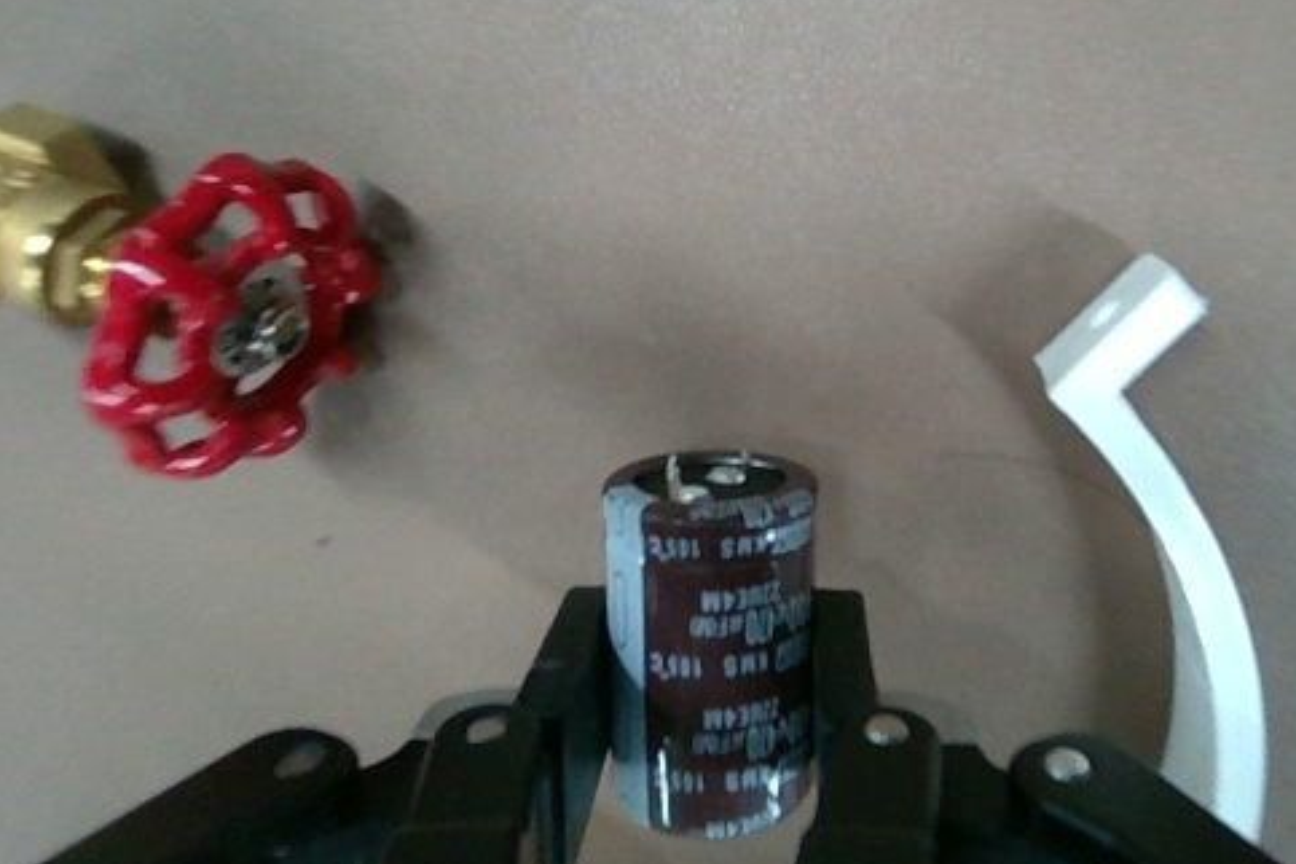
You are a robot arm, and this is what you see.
How long is it, the dark electrolytic capacitor at <709, 529> (centimeters)?
5.1 cm
What's the actual width across the dark electrolytic capacitor at <709, 529> (centimeters)?
2.7 cm
what is distance of the dark electrolytic capacitor at <709, 529> to the camera
Give it in centimeters.
13.5 cm
